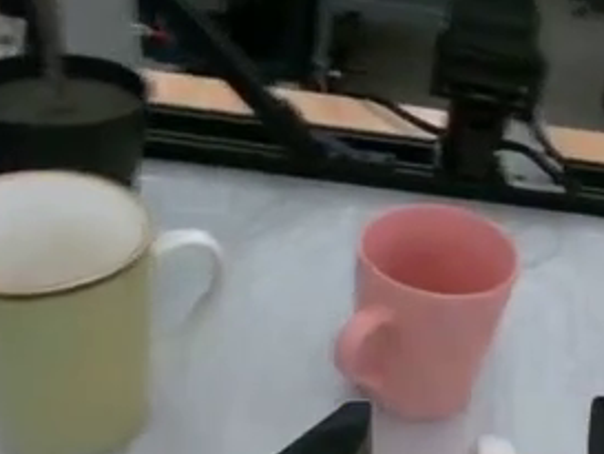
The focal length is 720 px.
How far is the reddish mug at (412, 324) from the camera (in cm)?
40.5
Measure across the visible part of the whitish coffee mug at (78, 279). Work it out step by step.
Real size ≈ 13.5 cm
Opposite edges: (33, 171), (141, 426)
Size in pixels = √((141 - 33)² + (426 - 171)²) = 277 px
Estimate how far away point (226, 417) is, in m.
0.394
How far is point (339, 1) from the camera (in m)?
2.590
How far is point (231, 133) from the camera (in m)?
0.626
